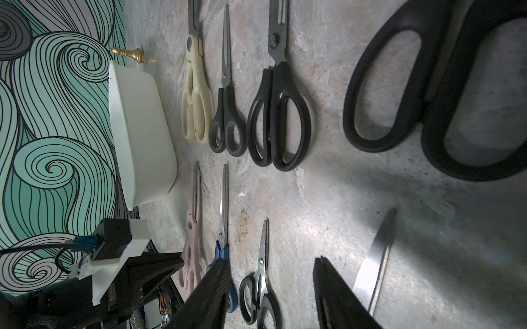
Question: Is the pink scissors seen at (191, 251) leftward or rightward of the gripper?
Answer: Left.

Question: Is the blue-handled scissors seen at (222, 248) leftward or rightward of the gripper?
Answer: Left.

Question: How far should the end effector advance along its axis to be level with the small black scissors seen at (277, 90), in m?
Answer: 0.077 metres.

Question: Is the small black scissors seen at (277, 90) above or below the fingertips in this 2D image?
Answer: Above.

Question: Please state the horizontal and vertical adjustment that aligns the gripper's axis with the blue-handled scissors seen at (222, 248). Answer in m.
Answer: Left by 0.057 metres, down by 0.102 metres.

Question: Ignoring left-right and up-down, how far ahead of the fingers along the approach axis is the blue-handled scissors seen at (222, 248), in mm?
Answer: 96 millimetres.

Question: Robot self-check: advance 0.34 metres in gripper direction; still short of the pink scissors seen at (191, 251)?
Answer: No.

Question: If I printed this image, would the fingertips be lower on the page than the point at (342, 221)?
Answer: Yes.

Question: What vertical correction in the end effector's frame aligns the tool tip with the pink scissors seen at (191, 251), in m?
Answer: Down by 0.168 metres.

